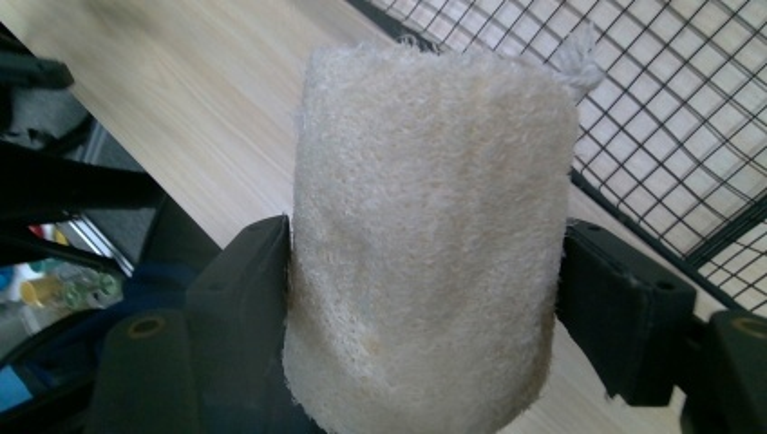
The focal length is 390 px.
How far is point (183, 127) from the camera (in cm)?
30.5
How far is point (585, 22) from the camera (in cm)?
19.9
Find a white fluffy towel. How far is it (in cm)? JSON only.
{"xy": [438, 132], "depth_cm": 6.5}
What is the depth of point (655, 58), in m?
0.190
